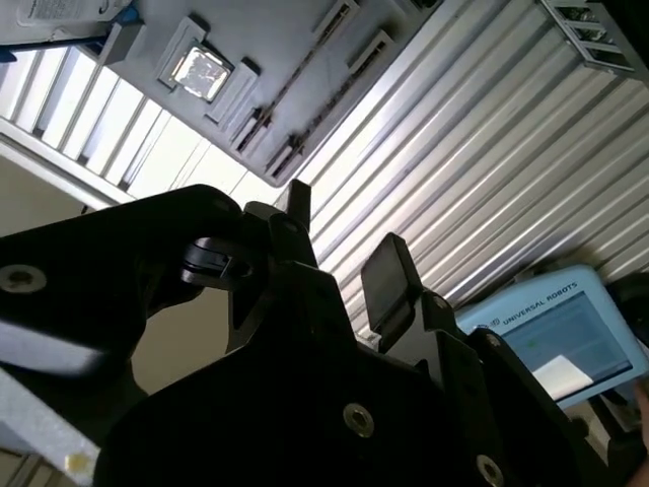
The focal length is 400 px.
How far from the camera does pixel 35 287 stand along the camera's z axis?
6.6cm

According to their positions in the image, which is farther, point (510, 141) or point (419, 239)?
point (419, 239)

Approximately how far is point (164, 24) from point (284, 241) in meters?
0.28

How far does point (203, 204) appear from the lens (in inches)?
4.05

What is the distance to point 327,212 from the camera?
39.2 cm

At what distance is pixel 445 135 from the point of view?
35.2 centimetres

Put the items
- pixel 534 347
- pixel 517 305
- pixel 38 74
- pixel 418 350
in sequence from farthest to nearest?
1. pixel 534 347
2. pixel 517 305
3. pixel 38 74
4. pixel 418 350

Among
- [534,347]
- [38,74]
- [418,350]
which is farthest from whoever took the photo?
[534,347]

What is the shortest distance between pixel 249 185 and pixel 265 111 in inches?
2.92

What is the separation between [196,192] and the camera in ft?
0.35

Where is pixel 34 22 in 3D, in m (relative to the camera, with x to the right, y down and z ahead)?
(-0.148, -0.113, 0.204)

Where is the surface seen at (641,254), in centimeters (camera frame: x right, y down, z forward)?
(33.5, 1.2, 41.8)

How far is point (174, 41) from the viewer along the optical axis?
0.30 m

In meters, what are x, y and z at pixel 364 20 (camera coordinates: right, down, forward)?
(0.031, -0.167, 0.299)

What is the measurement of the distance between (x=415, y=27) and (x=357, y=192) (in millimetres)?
145

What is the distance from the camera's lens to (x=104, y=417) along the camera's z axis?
64 millimetres

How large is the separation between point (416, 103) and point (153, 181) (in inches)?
9.73

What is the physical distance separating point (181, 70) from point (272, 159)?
0.323 feet

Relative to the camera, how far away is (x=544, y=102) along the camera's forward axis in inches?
13.25

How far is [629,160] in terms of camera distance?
1.194ft

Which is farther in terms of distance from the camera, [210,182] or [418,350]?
[210,182]

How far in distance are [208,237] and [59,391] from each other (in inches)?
1.84
